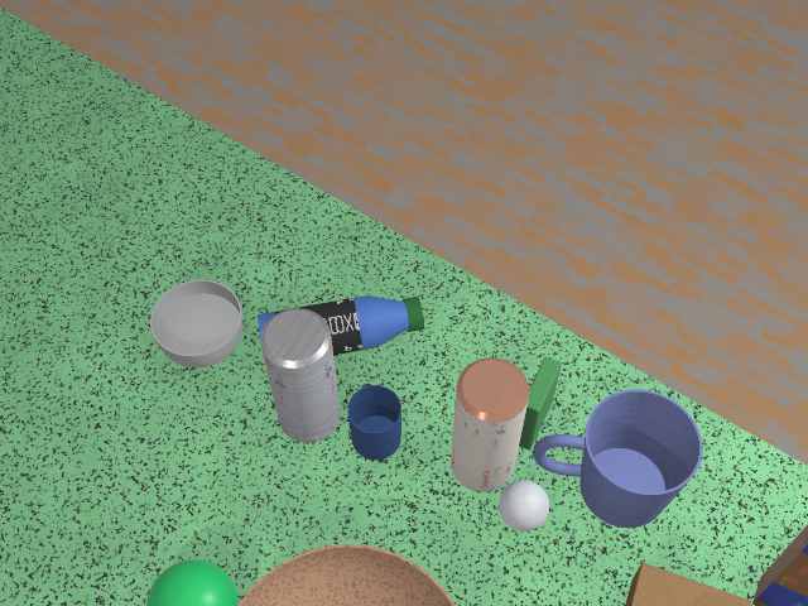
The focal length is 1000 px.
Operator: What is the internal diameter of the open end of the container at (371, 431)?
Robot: About 4.1 cm.
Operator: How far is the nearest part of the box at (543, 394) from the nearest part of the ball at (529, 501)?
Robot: About 3.8 cm.
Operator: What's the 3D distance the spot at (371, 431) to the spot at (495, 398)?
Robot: About 16.6 cm.
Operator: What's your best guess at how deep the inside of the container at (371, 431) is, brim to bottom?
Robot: About 5.1 cm.
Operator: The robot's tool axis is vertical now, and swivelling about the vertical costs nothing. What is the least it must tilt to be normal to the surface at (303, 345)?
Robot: About 0 degrees.
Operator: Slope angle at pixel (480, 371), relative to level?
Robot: About 1 degree.
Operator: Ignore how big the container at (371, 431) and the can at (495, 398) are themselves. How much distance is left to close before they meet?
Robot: About 4.4 cm.
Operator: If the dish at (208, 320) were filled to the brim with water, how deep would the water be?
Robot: About 1.9 cm.
